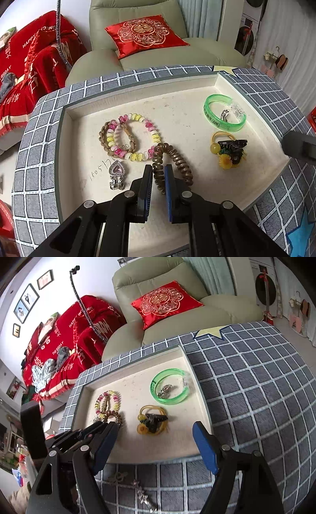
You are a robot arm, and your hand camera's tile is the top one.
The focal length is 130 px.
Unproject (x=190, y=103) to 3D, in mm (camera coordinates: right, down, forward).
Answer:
(55, -43, 215)

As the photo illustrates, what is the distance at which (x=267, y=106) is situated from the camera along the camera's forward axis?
230 mm

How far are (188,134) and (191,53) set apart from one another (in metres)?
0.590

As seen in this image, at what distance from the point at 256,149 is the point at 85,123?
269 millimetres

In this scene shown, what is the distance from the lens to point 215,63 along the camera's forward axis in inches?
22.15

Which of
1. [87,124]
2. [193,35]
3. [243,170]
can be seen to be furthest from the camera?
[193,35]

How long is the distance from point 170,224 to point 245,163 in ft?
0.410

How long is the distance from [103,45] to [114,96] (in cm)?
84.7

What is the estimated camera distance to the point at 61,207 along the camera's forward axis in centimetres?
8.7

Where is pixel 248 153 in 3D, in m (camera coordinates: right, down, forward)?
(0.132, 0.034, 0.157)

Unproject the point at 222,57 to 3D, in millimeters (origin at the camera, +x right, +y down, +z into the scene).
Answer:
(348, -397, 588)

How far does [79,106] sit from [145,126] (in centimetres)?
11.3

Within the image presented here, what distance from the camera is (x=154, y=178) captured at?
12.6 centimetres

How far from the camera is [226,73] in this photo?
309 millimetres

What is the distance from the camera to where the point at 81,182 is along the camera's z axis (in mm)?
130

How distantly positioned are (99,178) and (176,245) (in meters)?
0.112

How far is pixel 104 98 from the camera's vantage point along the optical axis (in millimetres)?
190

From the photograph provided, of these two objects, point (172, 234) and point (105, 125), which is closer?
point (172, 234)

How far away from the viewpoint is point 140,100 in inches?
8.53

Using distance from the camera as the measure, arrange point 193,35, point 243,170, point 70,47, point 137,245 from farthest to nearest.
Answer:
point 193,35
point 70,47
point 243,170
point 137,245

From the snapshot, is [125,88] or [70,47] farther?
[70,47]

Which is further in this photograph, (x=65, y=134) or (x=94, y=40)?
(x=94, y=40)

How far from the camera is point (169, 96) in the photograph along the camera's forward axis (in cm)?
22.4
